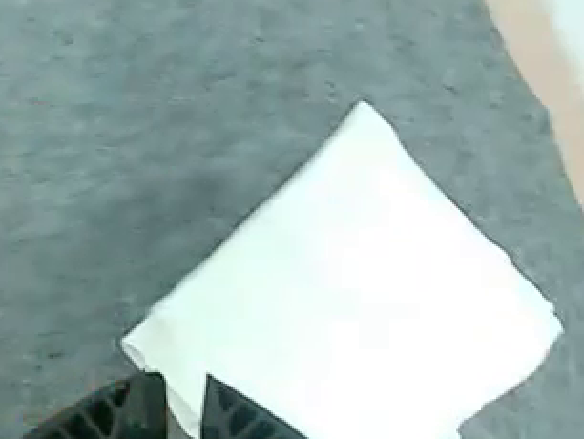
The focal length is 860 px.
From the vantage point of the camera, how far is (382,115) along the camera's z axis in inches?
18.18

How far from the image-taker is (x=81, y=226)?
0.373 meters

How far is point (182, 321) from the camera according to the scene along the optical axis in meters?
0.364

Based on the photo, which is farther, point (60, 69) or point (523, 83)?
point (523, 83)

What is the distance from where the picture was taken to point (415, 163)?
444mm

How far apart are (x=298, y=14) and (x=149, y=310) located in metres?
0.189

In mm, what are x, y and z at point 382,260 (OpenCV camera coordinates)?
(43, 20, 414)

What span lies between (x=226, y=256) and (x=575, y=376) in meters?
0.197

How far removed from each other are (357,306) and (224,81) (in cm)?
13.1

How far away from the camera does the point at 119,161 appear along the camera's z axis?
0.392 m

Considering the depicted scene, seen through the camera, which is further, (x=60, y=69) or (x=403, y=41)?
(x=403, y=41)

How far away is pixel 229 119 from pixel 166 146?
37mm

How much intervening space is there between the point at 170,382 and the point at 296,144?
5.62 inches

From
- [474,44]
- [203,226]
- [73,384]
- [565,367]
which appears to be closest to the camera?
[73,384]

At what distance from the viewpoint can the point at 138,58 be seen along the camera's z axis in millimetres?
418

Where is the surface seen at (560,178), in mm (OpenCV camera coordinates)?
(149, -23, 497)

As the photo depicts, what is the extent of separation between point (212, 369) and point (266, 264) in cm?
5.6

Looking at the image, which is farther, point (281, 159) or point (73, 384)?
point (281, 159)

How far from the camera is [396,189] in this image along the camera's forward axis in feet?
1.417

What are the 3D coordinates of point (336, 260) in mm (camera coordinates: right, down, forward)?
(21, 19, 404)

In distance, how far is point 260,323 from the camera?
0.376m

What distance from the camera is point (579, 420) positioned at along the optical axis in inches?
17.42

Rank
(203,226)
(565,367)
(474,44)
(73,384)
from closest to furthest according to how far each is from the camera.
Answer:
(73,384), (203,226), (565,367), (474,44)
